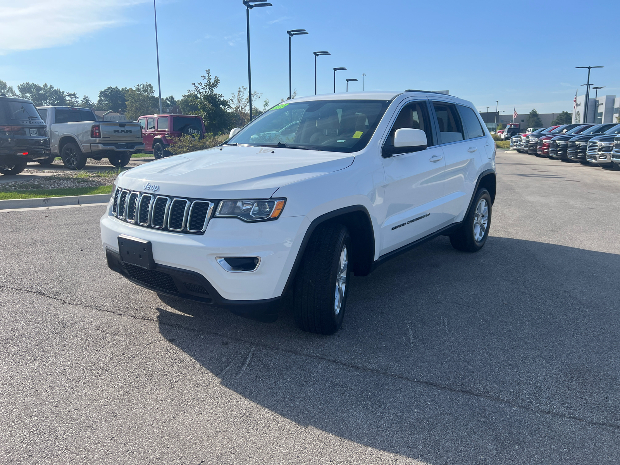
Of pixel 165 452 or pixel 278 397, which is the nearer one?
pixel 165 452

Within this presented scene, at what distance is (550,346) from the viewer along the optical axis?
3.54 m

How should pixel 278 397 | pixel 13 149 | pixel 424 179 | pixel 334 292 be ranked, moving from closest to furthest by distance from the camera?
1. pixel 278 397
2. pixel 334 292
3. pixel 424 179
4. pixel 13 149

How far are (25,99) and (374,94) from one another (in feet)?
39.0

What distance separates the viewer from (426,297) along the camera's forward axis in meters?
4.54

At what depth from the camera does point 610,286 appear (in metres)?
4.91

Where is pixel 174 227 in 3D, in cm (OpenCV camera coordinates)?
(-87, -3, 320)

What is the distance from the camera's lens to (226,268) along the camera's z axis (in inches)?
120

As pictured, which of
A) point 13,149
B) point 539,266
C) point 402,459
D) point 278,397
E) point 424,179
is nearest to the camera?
point 402,459

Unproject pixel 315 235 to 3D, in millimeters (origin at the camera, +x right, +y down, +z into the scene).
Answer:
(39, 17, 3438)

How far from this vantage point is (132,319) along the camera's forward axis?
3916 millimetres

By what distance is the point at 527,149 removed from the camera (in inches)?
1244

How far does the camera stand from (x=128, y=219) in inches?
139

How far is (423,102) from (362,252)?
1.92 meters

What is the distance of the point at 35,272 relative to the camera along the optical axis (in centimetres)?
503

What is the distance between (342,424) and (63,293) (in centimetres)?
306

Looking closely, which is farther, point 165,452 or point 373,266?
point 373,266

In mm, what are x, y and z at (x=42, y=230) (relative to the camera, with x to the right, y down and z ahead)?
(-3762, -30, 6977)

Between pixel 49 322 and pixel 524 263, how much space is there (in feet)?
16.0

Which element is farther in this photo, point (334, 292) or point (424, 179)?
point (424, 179)

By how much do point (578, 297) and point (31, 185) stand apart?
1076 centimetres

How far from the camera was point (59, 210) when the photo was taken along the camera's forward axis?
8578mm

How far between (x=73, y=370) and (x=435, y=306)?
9.30 feet
